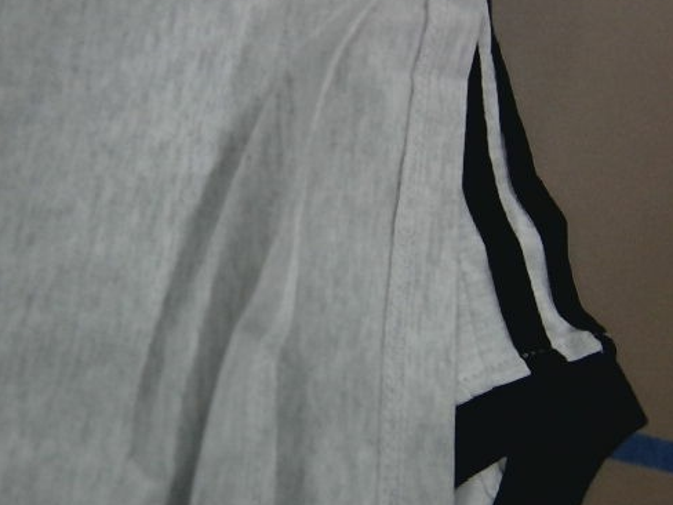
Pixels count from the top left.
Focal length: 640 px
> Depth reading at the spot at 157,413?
14.9 cm.
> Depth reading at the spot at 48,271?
14.8 cm.
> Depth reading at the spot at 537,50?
22.1 cm.
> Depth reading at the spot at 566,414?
19.0 cm.
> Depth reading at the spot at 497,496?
17.7 cm.
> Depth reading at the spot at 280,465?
15.7 cm.
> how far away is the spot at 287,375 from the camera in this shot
16.3 cm.
